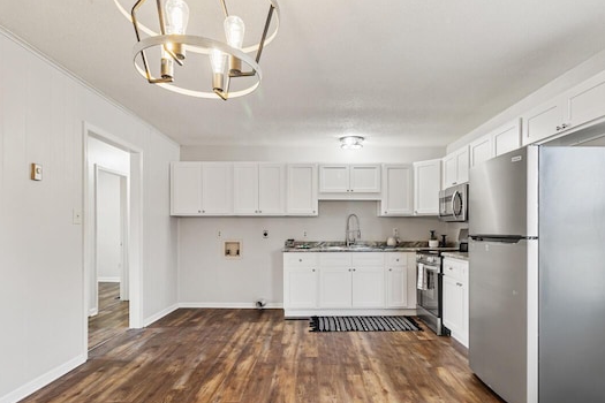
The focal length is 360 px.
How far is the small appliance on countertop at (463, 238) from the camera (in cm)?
466.2
